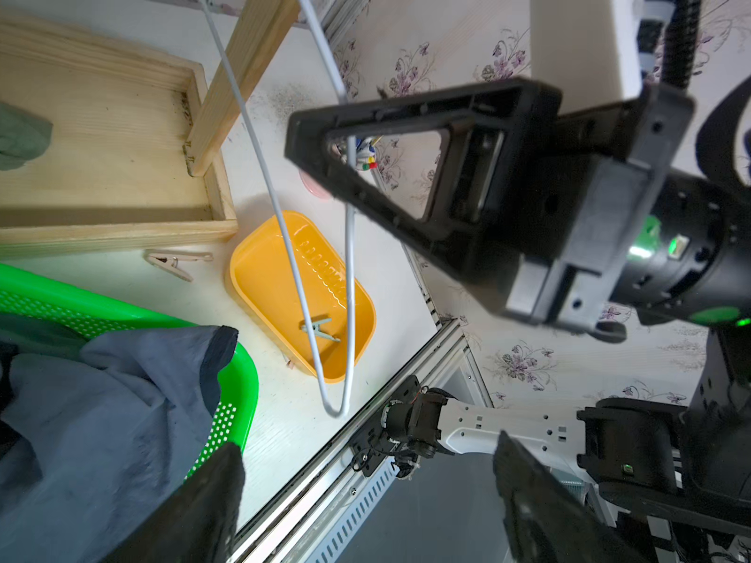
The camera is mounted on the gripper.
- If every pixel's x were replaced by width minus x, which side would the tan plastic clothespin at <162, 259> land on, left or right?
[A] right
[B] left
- [A] right
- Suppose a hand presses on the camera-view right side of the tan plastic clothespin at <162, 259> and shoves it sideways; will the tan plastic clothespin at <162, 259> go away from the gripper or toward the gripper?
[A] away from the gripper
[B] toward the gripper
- [A] away from the gripper
